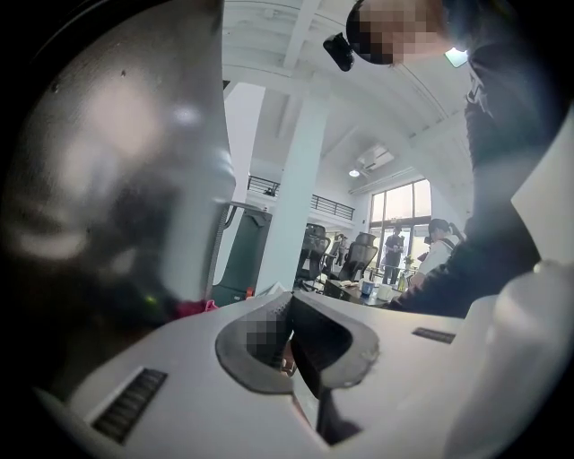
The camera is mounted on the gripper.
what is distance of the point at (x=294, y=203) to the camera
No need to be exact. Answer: 86cm
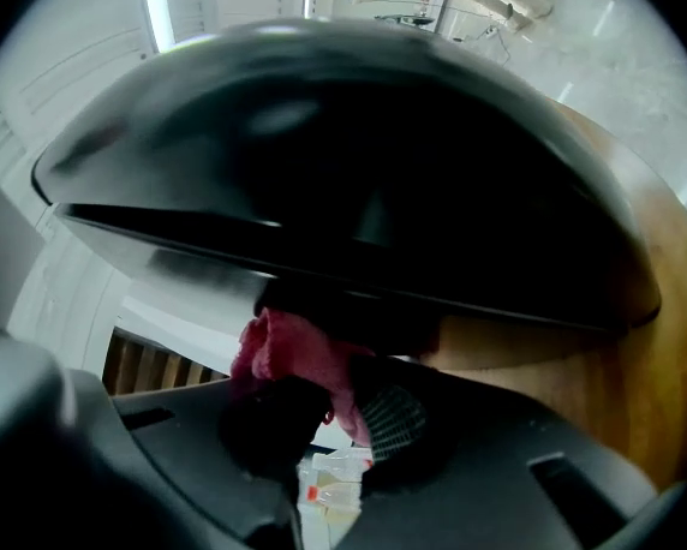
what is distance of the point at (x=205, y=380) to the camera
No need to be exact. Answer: 161cm
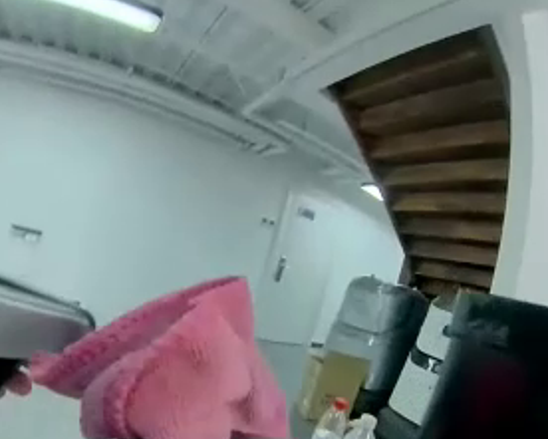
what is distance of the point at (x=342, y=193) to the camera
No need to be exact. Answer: 446cm
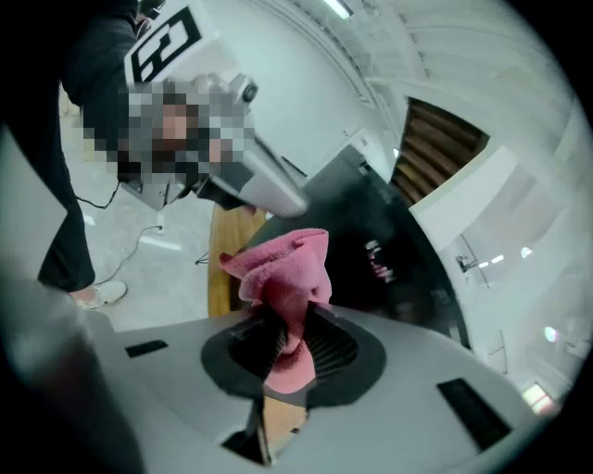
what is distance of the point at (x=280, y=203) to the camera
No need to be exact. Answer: 10cm
